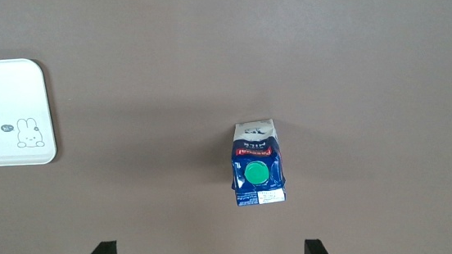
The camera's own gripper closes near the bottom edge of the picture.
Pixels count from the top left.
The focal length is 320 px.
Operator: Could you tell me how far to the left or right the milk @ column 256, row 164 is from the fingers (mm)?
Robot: Right: 49 millimetres.
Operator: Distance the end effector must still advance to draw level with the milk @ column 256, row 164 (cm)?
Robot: Approx. 28 centimetres.
